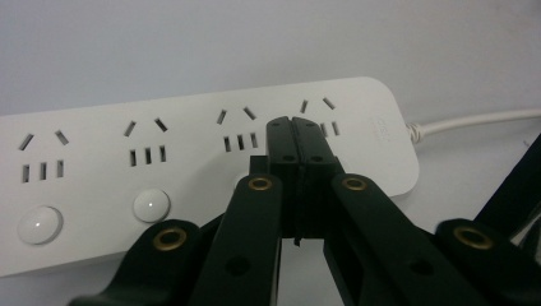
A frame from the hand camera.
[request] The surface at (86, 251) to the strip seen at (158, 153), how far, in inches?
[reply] ~1.9 in
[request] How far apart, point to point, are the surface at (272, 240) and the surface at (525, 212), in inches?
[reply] ~8.0 in
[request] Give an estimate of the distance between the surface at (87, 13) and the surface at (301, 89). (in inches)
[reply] ~6.0 in
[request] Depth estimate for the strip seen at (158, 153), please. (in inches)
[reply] ~4.9 in
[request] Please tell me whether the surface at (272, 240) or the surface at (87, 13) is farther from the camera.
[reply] the surface at (87, 13)
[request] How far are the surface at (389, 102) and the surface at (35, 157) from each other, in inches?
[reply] ~6.7 in
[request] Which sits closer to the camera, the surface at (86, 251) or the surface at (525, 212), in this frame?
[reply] the surface at (86, 251)
